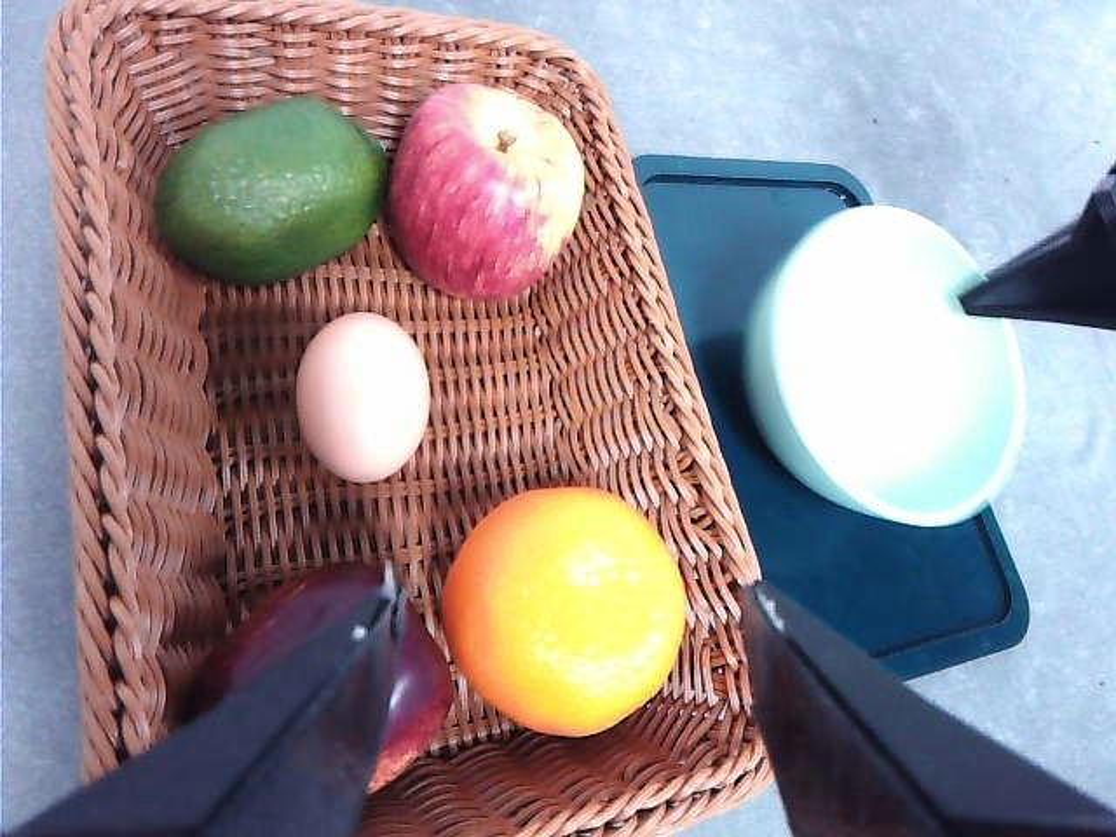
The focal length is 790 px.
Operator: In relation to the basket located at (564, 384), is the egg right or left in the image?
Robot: left
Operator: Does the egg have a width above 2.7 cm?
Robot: yes
